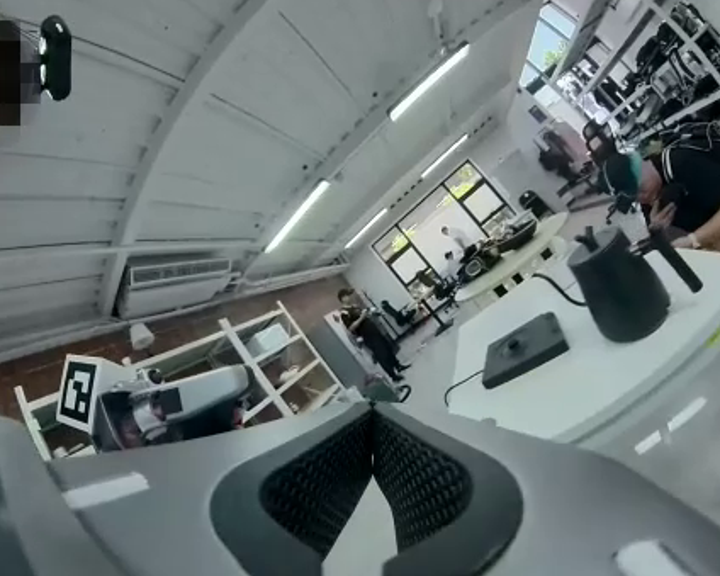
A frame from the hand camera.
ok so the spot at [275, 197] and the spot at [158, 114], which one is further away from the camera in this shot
The spot at [275, 197]

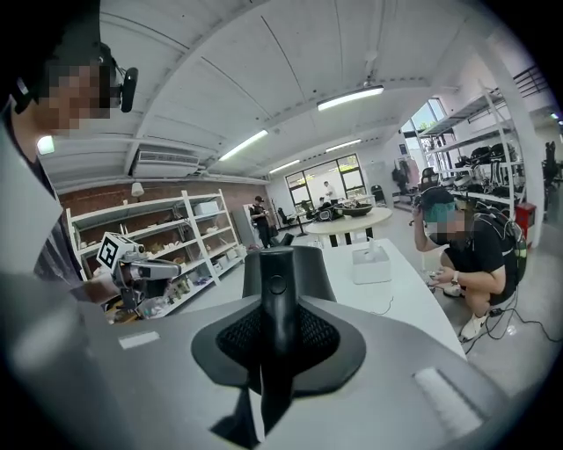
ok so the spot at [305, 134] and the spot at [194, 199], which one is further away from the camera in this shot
The spot at [305, 134]

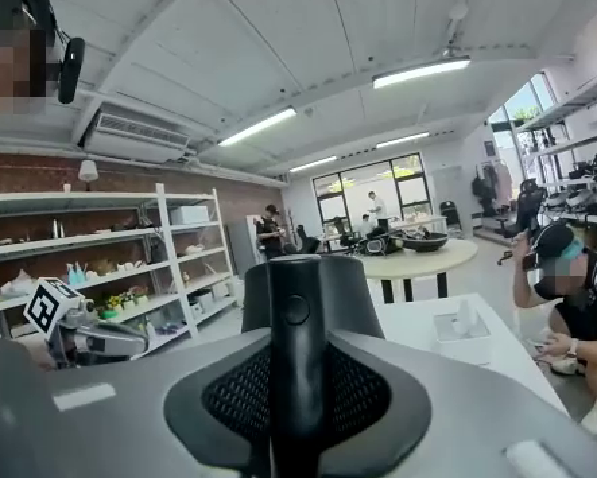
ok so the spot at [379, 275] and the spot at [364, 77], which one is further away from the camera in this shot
The spot at [364, 77]

